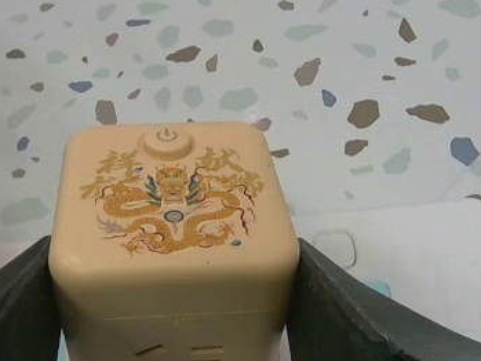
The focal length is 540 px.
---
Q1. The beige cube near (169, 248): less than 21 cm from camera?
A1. yes

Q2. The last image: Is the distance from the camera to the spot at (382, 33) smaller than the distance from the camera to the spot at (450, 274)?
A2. no

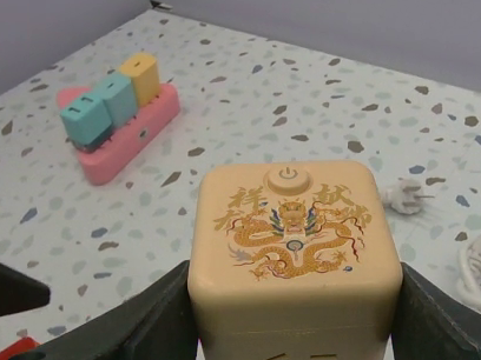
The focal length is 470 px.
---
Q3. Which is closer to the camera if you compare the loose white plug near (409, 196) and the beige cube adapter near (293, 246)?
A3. the beige cube adapter

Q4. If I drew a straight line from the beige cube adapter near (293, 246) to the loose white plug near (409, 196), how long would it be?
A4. 31 cm

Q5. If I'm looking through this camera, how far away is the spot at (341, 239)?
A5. 12 cm

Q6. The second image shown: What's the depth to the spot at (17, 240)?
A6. 48 cm

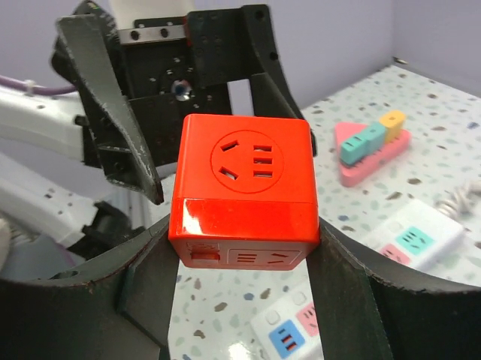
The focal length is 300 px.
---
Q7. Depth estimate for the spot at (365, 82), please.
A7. 74 cm

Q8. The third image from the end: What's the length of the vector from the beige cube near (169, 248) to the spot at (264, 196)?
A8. 3 cm

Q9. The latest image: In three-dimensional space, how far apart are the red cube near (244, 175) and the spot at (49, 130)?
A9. 28 cm

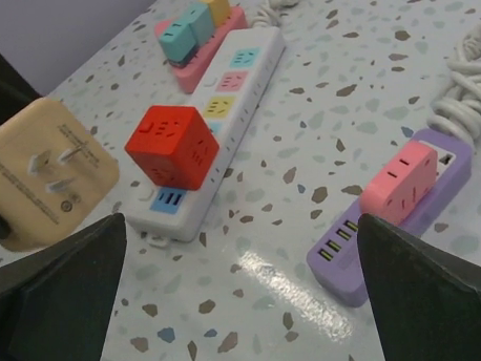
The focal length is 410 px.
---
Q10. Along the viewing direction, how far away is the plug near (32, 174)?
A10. 19 cm

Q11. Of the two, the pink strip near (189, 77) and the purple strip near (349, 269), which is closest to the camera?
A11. the purple strip

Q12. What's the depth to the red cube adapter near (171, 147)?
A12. 37 cm

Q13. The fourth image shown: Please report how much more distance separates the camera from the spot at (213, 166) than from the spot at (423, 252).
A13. 32 cm

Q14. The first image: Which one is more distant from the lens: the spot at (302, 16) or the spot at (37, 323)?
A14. the spot at (302, 16)

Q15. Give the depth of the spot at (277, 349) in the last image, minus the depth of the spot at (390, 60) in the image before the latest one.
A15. -49 cm

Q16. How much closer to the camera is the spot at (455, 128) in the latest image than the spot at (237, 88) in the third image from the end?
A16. 27 cm

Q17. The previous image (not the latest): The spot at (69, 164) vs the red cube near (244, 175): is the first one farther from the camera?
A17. yes

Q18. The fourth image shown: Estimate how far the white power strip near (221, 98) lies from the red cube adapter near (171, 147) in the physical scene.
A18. 13 cm

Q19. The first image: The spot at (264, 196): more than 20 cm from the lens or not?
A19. no

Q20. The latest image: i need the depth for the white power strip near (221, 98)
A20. 48 cm

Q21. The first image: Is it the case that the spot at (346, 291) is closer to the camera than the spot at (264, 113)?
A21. yes

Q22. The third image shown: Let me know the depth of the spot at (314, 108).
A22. 73 cm

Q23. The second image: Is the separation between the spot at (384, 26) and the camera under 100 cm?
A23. yes

